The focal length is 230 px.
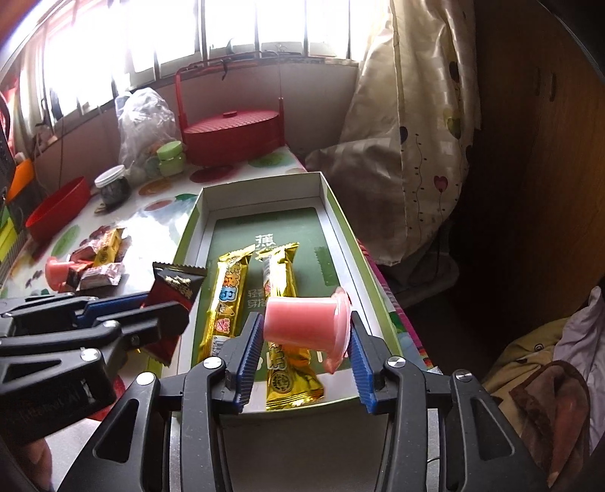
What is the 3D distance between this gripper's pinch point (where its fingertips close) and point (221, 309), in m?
0.06

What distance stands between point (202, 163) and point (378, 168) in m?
0.40

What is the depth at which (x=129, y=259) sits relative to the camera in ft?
0.73

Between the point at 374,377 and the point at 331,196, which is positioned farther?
the point at 331,196

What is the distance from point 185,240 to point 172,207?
14.3cm

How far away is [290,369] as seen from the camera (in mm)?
121

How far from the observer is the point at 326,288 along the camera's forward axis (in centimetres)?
18.5

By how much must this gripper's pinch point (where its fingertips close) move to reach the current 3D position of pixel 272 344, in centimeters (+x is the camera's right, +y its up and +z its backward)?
(-1.8, -1.5, -0.1)

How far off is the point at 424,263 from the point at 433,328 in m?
0.30

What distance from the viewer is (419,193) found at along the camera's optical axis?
1.600 feet

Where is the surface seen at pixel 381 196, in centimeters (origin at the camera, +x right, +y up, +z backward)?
(19.4, 14.7, -52.9)

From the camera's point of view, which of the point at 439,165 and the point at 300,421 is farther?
the point at 439,165

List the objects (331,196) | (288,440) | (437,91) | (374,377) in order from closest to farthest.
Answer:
(374,377), (288,440), (331,196), (437,91)

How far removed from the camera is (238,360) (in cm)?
7.8

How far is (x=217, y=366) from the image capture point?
7.2cm

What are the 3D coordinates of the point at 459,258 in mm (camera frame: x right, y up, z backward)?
(536, -4, -660)

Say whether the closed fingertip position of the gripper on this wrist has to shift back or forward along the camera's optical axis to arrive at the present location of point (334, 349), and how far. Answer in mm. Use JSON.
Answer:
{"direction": "back", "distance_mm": 28}

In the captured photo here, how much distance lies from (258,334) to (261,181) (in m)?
0.21

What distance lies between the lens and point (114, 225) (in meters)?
0.28

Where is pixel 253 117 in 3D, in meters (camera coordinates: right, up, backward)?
(-0.098, 0.281, -0.401)

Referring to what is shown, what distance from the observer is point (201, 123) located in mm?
413

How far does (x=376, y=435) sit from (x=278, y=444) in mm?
58

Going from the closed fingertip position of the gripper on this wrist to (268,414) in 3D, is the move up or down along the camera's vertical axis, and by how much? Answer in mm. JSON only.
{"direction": "down", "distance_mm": 39}

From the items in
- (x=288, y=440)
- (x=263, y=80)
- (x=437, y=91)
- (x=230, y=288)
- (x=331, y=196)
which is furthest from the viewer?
(x=263, y=80)

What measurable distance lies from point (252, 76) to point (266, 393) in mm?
673

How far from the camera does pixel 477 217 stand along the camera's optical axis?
0.58 metres

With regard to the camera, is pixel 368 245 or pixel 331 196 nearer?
pixel 331 196
